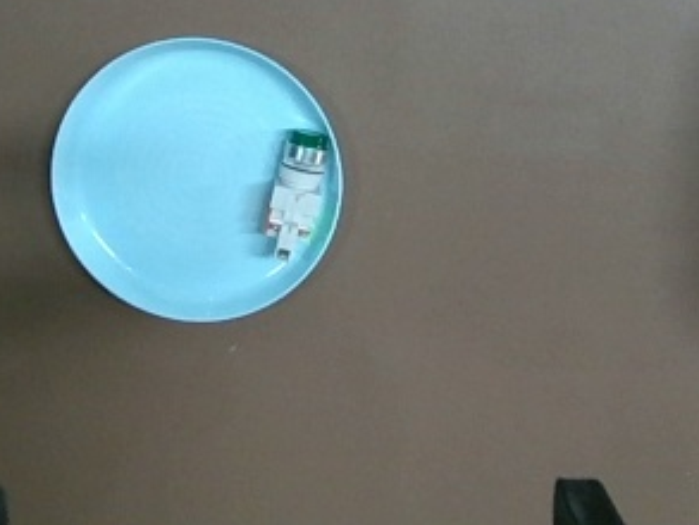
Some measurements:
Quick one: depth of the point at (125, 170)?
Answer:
About 59.6 cm
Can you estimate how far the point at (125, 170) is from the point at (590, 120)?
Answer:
About 30.3 cm
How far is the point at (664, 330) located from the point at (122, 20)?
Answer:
About 41.4 cm
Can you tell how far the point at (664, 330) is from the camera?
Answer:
About 63.7 cm
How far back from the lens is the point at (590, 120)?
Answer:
About 59.3 cm
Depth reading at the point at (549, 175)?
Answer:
About 60.4 cm
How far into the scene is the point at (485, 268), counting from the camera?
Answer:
About 62.2 cm
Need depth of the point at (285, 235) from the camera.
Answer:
About 57.6 cm
